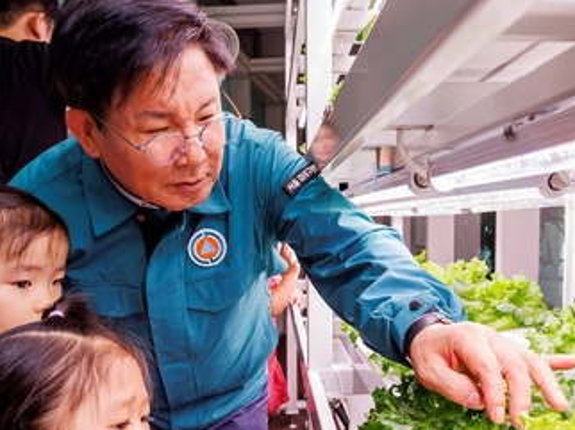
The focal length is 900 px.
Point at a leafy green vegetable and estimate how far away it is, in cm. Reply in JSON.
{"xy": [461, 427], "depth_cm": 88.0}
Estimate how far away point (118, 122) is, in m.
0.94
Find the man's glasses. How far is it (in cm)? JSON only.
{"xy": [179, 141], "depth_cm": 93.9}
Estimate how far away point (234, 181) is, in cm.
113.1
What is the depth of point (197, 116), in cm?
93.8
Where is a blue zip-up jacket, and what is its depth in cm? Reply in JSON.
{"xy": [229, 270], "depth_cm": 114.6}
